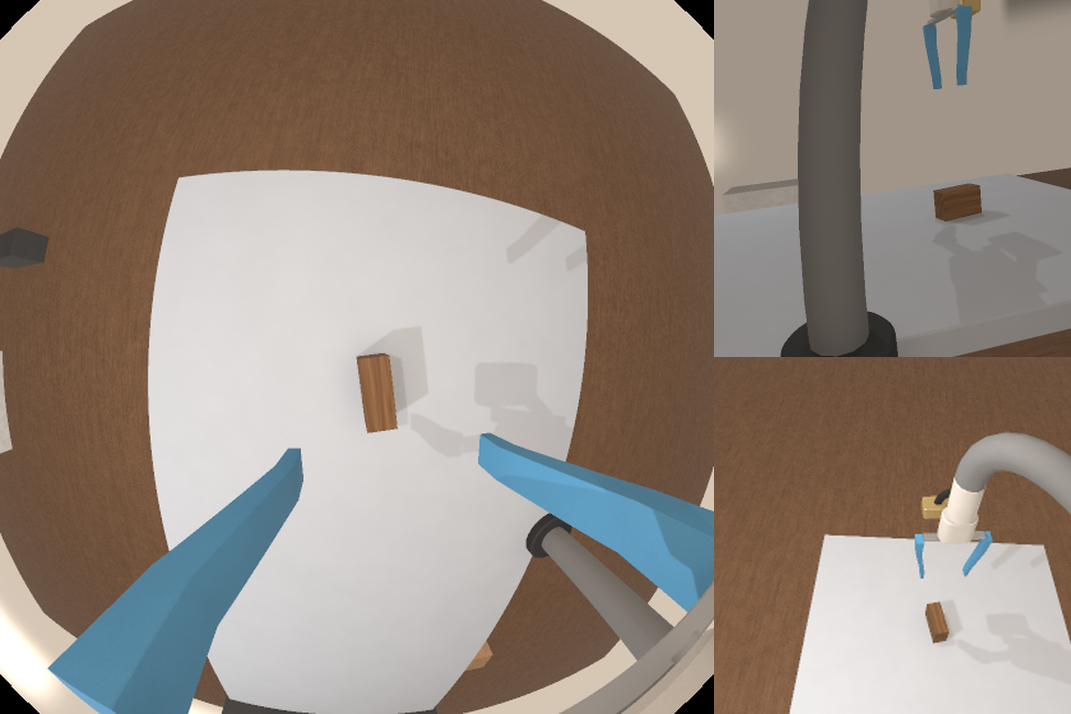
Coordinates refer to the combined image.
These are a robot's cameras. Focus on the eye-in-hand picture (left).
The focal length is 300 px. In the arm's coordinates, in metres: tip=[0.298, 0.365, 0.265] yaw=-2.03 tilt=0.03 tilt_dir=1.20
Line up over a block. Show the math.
Block: pixel (376, 391)
Where the gripper would land: (367, 390)
Gap right in the picture ≈ 0.009 m
Gap up in the picture ≈ -0.002 m
Picture right, in the arm's axes = (cos(yaw), sin(yaw)) = (cos(-2.03), sin(-2.03)) = (-0.443, -0.896)
Picture up, in the arm's axes = (-sin(yaw), cos(yaw)) = (0.896, -0.443)
Move = gap right × picture right + gap up × picture up = 0.009 × (-0.443, -0.896) + (-0.002) × (0.896, -0.443) = (-0.006, -0.007) m
Target = tip + move = (0.298, 0.365) + (-0.006, -0.007) = (0.292, 0.358) m
Length of the move = √((-0.006)² + (-0.007)²) = 0.009 m
Lined up before the move (within 0.02 m)? 0.009 < 0.02, so yes
